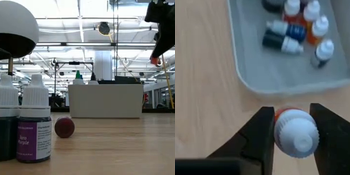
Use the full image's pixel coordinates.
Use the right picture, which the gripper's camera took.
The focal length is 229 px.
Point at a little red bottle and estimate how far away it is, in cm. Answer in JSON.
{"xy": [296, 135], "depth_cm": 8.5}
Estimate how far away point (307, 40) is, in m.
0.28
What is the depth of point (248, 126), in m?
0.08
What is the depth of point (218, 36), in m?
0.28
